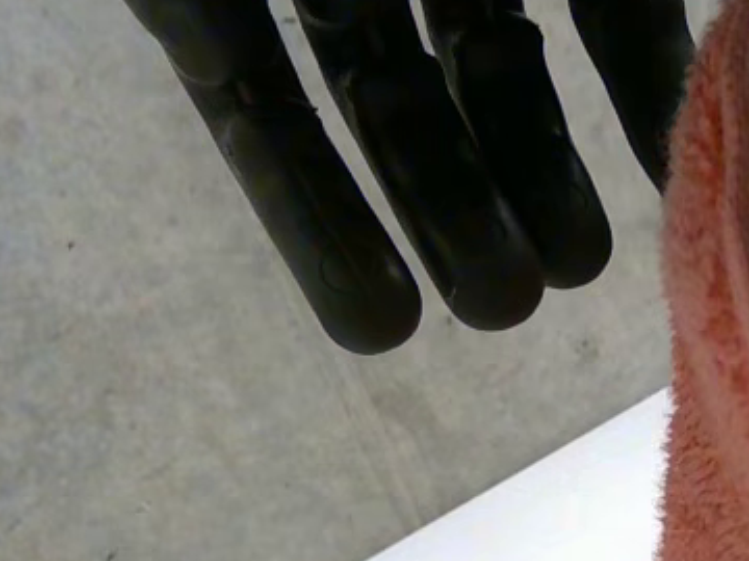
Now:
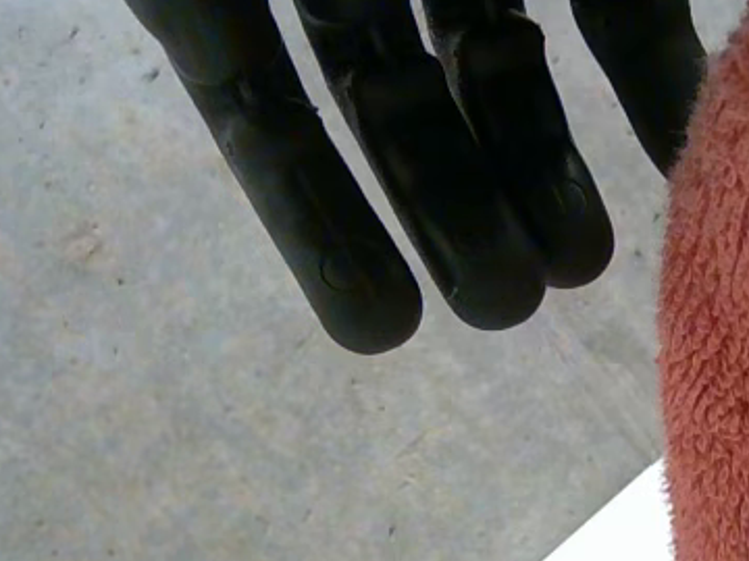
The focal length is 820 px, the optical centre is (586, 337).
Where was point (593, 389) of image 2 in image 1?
[370, 448]
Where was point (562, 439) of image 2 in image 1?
[325, 492]
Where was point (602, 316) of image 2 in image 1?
[397, 375]
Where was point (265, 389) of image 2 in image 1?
out of view
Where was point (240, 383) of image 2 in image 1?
out of view
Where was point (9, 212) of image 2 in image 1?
out of view
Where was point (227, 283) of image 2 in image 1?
out of view
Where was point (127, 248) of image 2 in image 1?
out of view
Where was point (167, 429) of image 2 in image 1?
out of view
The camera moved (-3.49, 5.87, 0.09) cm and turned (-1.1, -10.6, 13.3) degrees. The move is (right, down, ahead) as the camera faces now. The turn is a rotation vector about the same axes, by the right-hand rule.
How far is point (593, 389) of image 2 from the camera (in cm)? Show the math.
Same point in image 1: (370, 448)
Lens distortion: small
Without the rotation = (370, 448) rotated by (1.1, 10.6, -13.3) degrees = (554, 457)
Disparity in y = 457 − 389 = 68 px
Pixels from centre = 457 − 337 = 120 px
Depth = (focal length × move down − pixels from centre × move ahead) / disparity = (820 × 5.87 − 120 × 0.09) / 68 = (4813.4 − 10.8) / 68 = 4802.6 / 68 = 70.6 cm
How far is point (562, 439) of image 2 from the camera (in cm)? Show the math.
Same point in image 1: (325, 492)
Lens distortion: small
Without the rotation = (325, 492) rotated by (1.1, 10.6, -13.3) degrees = (522, 507)
Disparity in y = 507 − 439 = 68 px
Pixels from centre = 507 − 337 = 170 px
Depth = (focal length × move down − pixels from centre × move ahead) / disparity = (820 × 5.87 − 170 × 0.09) / 68 = (4813.4 − 15.3) / 68 = 4798.1 / 68 = 70.6 cm
